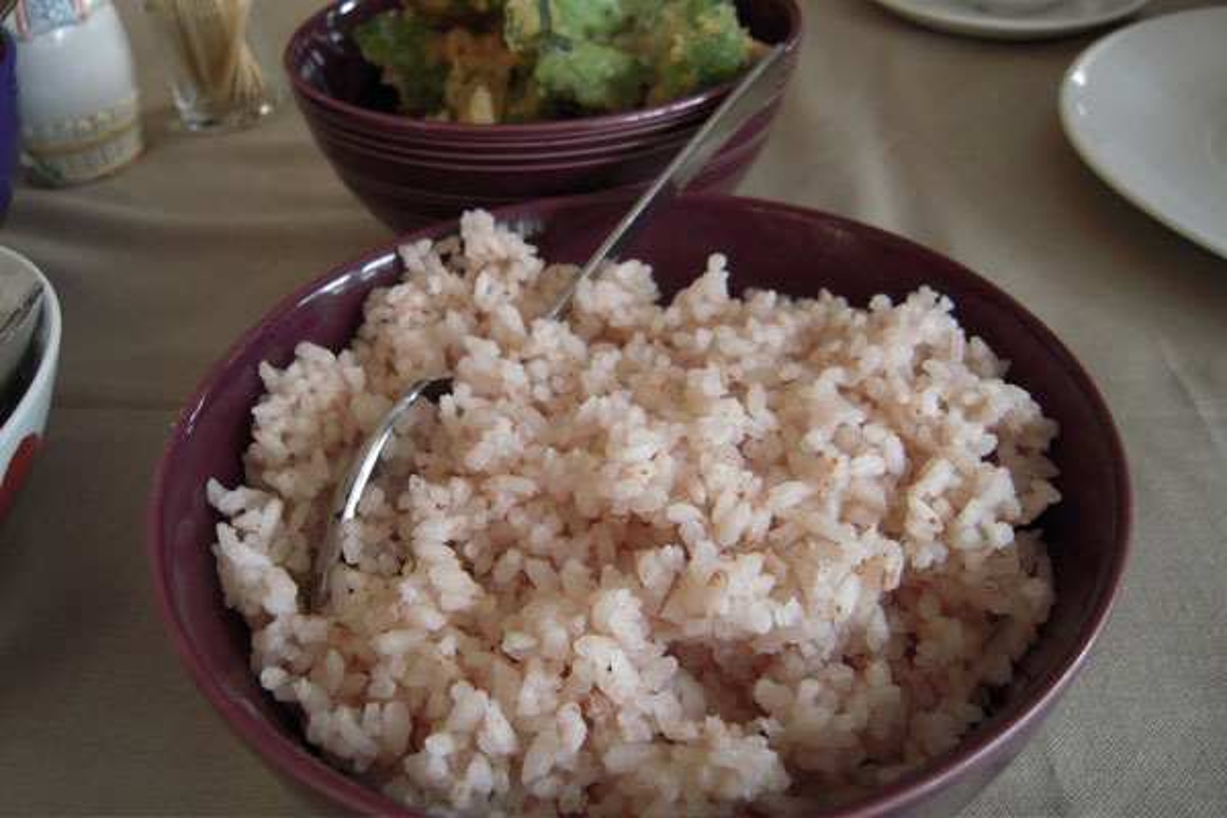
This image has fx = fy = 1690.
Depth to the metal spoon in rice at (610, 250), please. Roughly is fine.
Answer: I'd say 35 centimeters.
